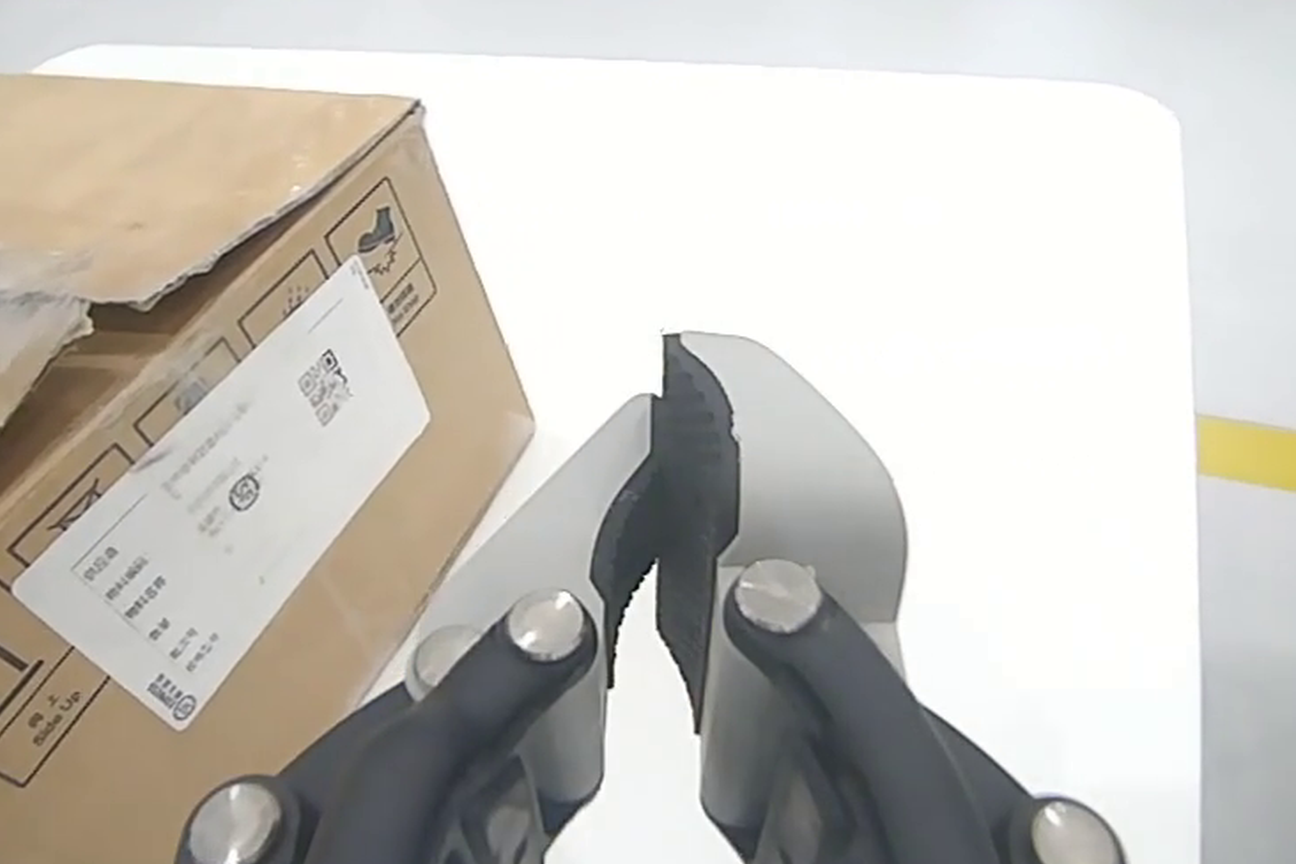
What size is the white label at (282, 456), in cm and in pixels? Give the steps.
Real size ≈ 12.7 cm
Opposite edges: (94, 662), (394, 334)
Size in the image = √((394 − 94)² + (662 − 334)²) = 445 px
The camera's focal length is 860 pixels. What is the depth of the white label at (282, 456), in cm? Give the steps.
Distance = focal length × real size / size in the image = 860 × 12.7 / 445 = 24.5 cm
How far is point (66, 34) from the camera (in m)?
2.63
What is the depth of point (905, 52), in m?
1.86
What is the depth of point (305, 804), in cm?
7.5
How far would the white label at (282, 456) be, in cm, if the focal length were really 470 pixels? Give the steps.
Distance = focal length × real size / size in the image = 470 × 12.7 / 445 = 13.4 cm
